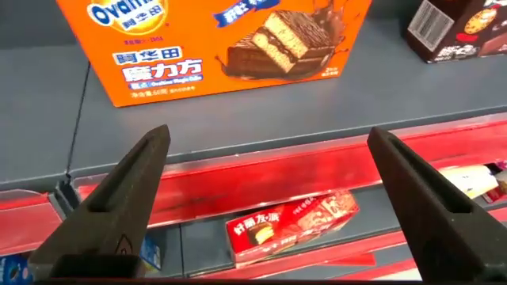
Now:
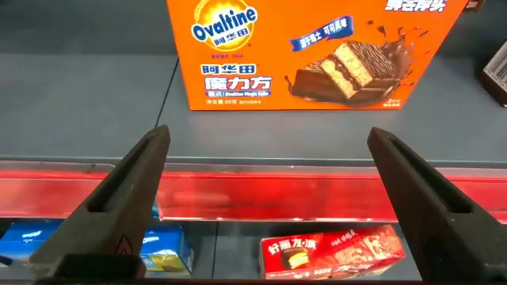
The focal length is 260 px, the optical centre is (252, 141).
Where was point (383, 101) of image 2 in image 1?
[322, 71]
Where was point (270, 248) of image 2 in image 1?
[235, 229]
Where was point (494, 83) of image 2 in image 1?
[418, 41]
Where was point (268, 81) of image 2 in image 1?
[198, 64]
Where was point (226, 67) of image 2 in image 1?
[145, 54]
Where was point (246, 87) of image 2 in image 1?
[174, 73]
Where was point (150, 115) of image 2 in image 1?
[66, 119]
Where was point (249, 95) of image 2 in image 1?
[180, 82]
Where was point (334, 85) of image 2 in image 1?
[270, 59]
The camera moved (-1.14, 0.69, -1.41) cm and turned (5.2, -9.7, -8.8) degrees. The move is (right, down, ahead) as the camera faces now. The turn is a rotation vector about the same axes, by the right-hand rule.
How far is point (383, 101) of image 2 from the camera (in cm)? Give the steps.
In image 1: (322, 71)
Lens distortion: small
Corrected for the turn = (322, 71) rotated by (-5.2, 9.7, 8.8) degrees = (379, 107)
Shift in y = 107 - 101 = 6 px, too small to triangulate
Depth by eye ≈ 21.7 cm
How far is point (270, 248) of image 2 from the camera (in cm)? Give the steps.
In image 1: (235, 229)
Lens distortion: small
Corrected for the turn = (235, 229) rotated by (-5.2, 9.7, 8.8) degrees = (264, 256)
Shift in y = 256 - 248 = 8 px, too small to triangulate
Depth by eye ≈ 44.9 cm
